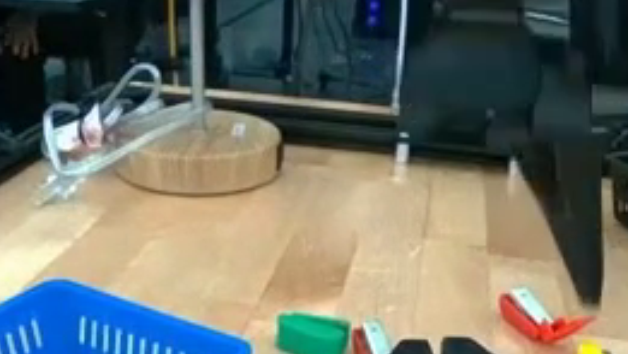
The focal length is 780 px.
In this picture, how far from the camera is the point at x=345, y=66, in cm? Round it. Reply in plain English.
In this image, the depth of the point at x=345, y=66 is roughly 361 cm.
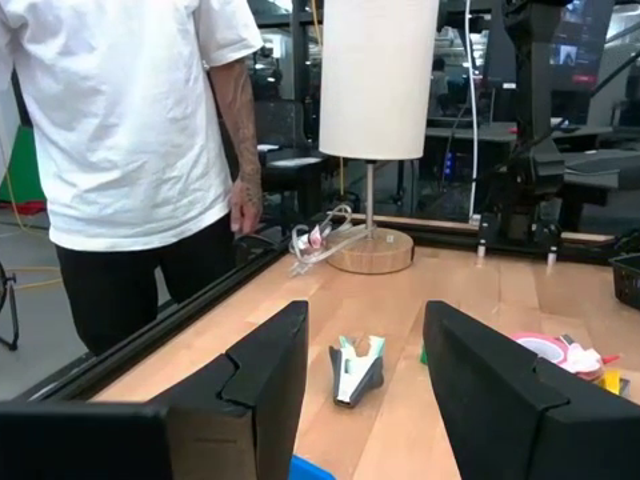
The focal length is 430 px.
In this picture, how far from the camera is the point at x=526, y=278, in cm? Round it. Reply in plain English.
In this image, the depth of the point at x=526, y=278 is roughly 64 cm.
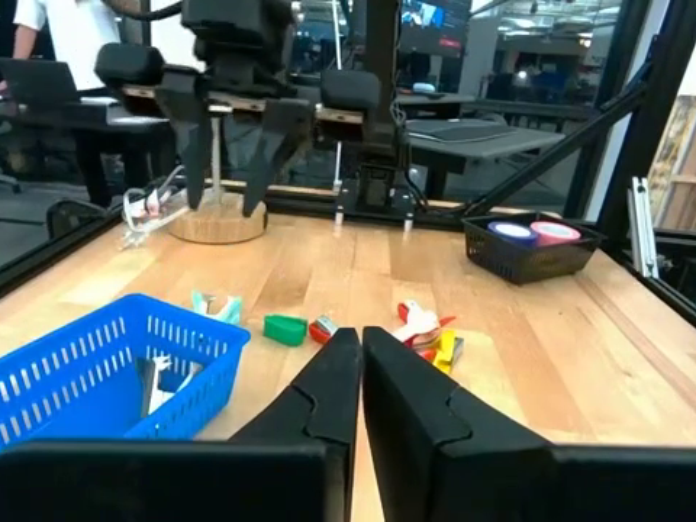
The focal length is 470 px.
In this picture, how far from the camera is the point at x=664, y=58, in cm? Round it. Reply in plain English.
In this image, the depth of the point at x=664, y=58 is roughly 66 cm.
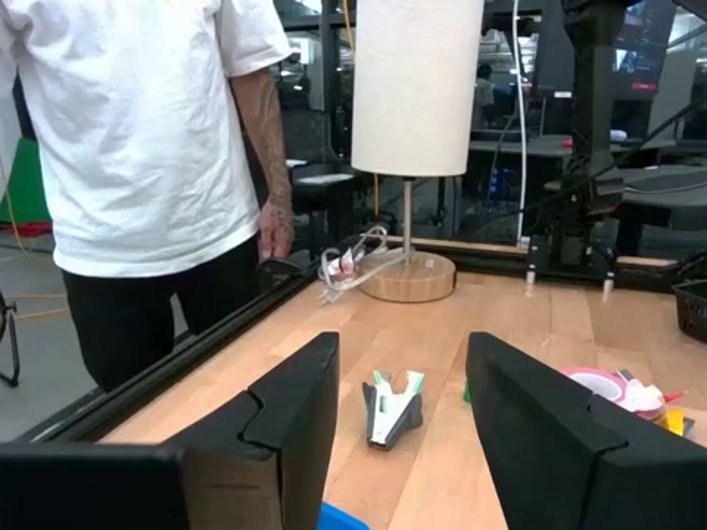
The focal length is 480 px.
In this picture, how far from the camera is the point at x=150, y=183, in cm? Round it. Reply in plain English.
In this image, the depth of the point at x=150, y=183 is roughly 66 cm.
